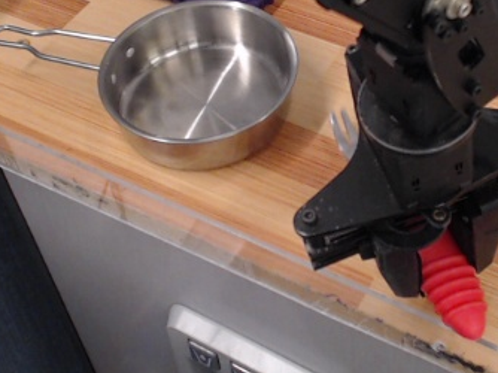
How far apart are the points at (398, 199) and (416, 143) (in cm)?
4.4
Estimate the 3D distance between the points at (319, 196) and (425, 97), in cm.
7.9
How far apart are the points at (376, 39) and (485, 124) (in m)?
0.088
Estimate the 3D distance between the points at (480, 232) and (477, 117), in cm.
7.6
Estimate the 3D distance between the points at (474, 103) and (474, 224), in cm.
9.1
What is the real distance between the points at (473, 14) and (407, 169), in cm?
7.8
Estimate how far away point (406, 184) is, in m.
0.305
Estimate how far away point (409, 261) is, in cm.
34.0
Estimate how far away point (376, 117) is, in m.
0.290
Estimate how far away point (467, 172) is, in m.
0.315
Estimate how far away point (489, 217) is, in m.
0.338
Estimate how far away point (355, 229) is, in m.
0.337
